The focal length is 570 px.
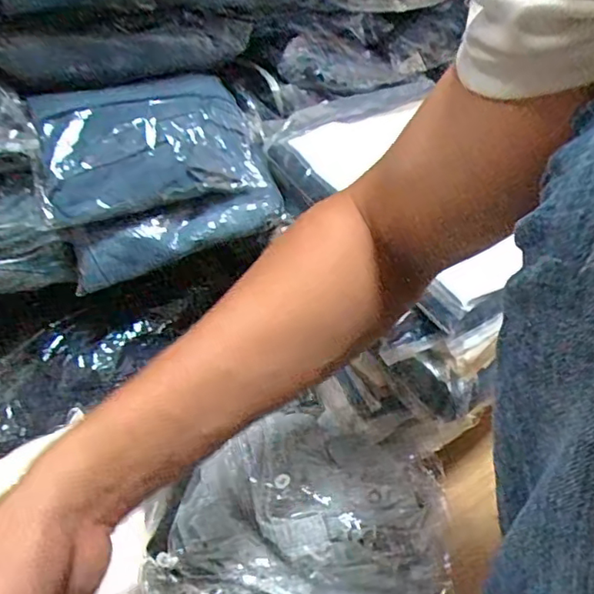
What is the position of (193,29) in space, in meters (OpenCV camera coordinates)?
(-0.106, -0.274, 0.587)

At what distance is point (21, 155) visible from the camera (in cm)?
53.8

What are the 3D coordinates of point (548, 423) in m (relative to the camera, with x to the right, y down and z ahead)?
(0.096, 0.048, 0.219)

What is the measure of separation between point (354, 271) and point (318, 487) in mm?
207

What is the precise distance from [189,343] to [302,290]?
0.224 ft

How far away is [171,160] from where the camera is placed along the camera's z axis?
54.7cm

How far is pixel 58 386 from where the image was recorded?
0.592 metres

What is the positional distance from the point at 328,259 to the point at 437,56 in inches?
18.70

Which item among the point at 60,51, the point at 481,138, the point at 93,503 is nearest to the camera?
the point at 93,503

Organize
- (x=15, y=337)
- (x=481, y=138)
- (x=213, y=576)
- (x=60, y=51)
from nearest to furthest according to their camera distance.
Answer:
(x=481, y=138), (x=213, y=576), (x=60, y=51), (x=15, y=337)

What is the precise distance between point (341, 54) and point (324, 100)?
59 millimetres

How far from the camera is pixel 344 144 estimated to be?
63.5 cm

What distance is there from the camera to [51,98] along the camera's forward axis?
0.545 m

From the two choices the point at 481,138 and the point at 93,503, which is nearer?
the point at 93,503

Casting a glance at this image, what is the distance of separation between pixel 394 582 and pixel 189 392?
26.8 cm

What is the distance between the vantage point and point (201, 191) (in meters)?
0.556

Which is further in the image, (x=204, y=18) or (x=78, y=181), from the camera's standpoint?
(x=204, y=18)

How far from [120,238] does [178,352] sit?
287 millimetres

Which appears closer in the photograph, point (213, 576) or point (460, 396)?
point (213, 576)

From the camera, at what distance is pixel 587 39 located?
6.59 inches

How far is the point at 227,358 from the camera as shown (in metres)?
0.305

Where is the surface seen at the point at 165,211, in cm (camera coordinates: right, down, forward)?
(-12.7, -8.3, 55.5)

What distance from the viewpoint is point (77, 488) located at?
260mm
